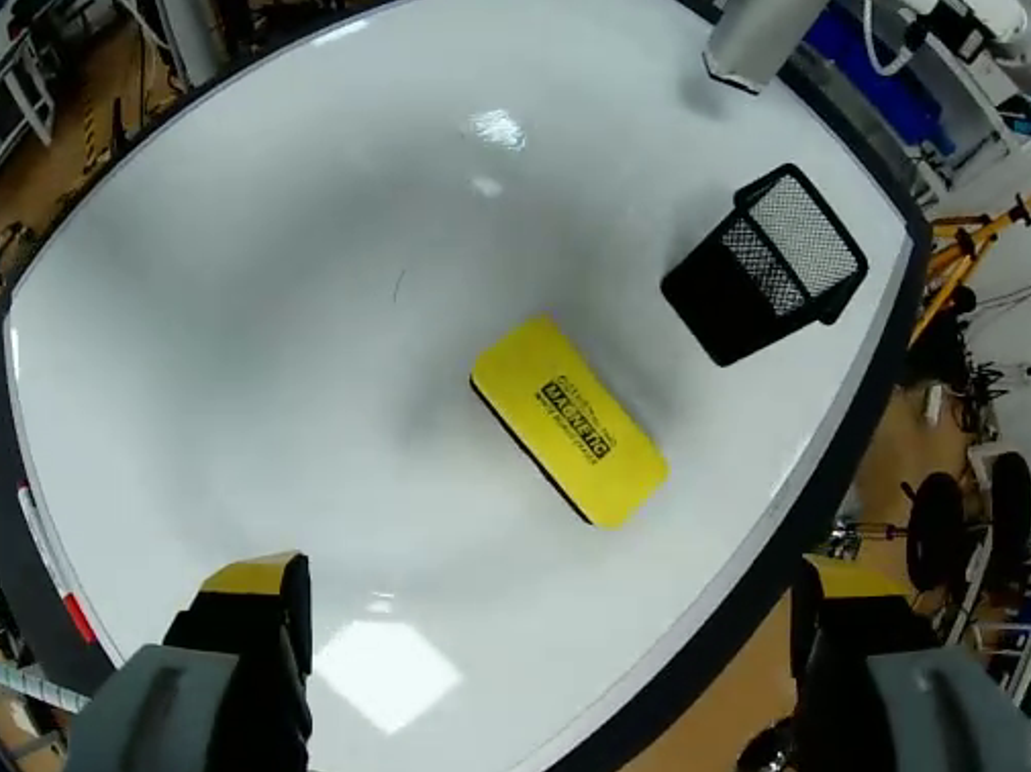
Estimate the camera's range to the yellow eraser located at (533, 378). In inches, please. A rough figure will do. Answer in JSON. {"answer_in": 8}
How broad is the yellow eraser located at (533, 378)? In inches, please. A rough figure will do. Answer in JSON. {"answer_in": 2}
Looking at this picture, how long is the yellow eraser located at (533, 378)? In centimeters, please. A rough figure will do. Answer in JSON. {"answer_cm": 11}
